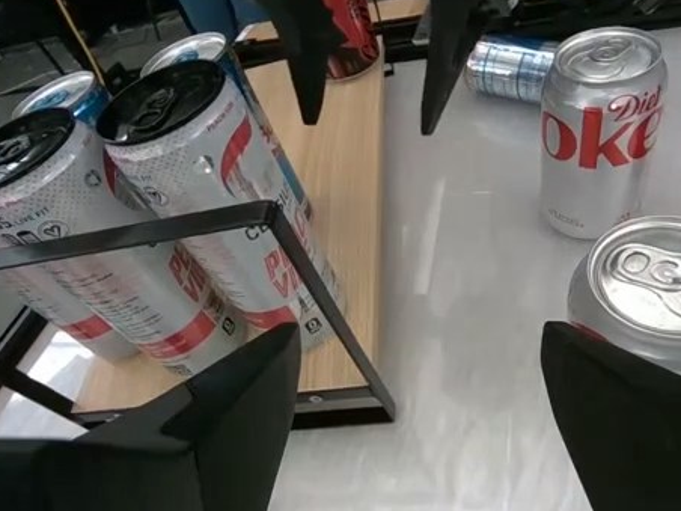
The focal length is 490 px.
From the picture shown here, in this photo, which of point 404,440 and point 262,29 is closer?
point 404,440

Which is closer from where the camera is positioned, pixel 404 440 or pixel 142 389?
pixel 404 440

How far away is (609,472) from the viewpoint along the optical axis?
7.7 cm

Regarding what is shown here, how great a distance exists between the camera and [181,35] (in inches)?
136.03

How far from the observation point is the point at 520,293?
0.315 metres

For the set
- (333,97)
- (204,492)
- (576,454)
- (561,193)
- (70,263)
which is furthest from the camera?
(333,97)

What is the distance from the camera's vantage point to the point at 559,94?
10.14 inches

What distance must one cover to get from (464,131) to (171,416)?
0.421 metres

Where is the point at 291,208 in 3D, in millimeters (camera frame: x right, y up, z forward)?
(-23, 22, 234)

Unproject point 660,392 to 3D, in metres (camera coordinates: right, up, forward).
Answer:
(0.047, -0.020, 0.067)

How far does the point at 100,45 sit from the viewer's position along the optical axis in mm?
3695

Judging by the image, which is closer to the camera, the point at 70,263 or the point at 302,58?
the point at 70,263

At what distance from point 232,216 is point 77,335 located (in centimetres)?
19.6

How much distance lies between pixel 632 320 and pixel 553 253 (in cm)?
17.6

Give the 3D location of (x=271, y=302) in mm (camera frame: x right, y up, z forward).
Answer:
(-34, -23, 247)

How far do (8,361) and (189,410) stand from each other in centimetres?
44.9

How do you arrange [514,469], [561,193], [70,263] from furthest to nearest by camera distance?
[561,193] → [514,469] → [70,263]

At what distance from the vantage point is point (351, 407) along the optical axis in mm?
279

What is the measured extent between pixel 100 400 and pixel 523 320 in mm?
270

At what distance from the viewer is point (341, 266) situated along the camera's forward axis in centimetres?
32.0

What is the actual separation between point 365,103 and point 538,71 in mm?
151

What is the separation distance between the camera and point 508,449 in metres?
0.256

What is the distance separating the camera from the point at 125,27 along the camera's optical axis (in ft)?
12.108
